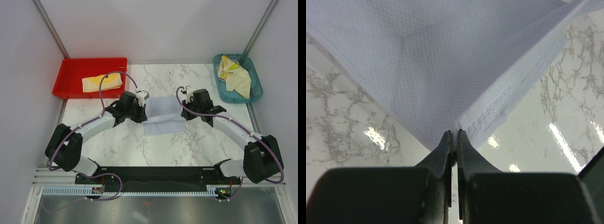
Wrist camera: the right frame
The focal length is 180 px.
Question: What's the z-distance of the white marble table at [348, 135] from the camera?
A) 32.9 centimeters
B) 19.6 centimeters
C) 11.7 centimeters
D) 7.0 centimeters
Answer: B

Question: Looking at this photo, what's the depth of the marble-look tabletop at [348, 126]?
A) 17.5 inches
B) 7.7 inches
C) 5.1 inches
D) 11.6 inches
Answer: B

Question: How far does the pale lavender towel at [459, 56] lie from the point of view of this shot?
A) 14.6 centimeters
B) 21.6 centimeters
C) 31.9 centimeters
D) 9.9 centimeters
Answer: B

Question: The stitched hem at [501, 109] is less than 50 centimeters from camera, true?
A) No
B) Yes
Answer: B

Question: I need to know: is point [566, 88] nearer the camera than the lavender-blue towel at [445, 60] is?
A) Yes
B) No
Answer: B

